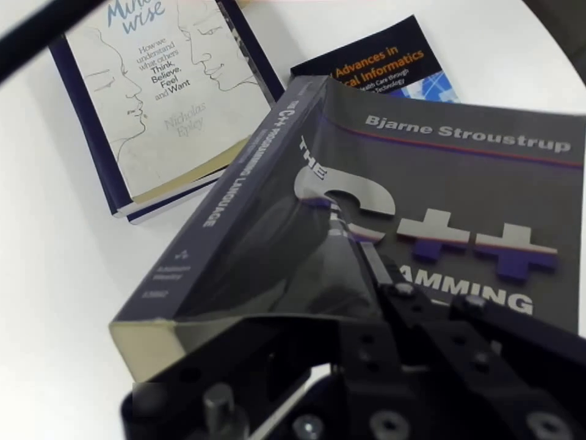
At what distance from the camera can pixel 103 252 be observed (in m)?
0.45

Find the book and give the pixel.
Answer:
(475, 183)

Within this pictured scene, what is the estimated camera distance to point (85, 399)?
416mm

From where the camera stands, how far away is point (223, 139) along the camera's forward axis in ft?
1.24

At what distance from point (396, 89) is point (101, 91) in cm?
31.0

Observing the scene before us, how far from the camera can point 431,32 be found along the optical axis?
49.8cm

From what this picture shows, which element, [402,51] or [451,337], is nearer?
[451,337]

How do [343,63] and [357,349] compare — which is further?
[343,63]

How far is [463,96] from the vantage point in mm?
482

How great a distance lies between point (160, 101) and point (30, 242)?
220mm

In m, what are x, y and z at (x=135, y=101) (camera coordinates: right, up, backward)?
(-0.152, 0.115, -0.398)

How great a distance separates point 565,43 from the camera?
0.54m

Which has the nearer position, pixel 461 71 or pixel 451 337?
pixel 451 337

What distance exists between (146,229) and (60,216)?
10.0 centimetres

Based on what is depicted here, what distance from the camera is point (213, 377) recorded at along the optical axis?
3.52 inches

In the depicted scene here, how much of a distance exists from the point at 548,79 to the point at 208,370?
1.756ft

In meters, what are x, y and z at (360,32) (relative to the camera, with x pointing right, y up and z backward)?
(0.079, 0.222, -0.497)

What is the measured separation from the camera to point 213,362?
0.09 meters
